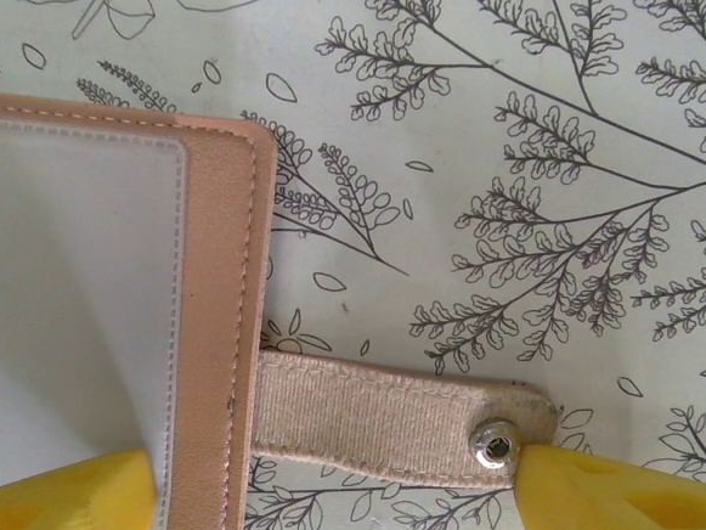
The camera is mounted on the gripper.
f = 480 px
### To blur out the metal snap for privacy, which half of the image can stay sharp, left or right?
left

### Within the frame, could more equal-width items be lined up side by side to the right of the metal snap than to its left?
no

